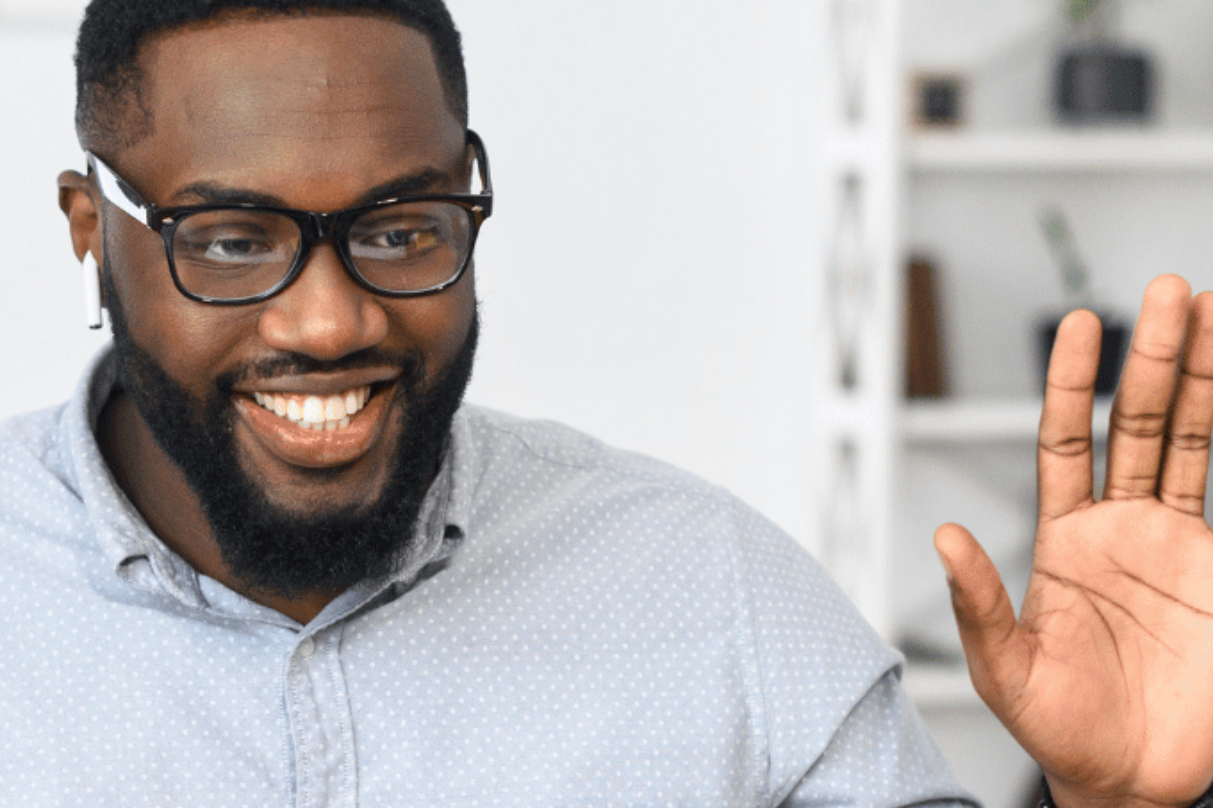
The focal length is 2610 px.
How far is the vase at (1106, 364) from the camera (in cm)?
423.4
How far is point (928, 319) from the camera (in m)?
4.141
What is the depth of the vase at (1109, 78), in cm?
414.1
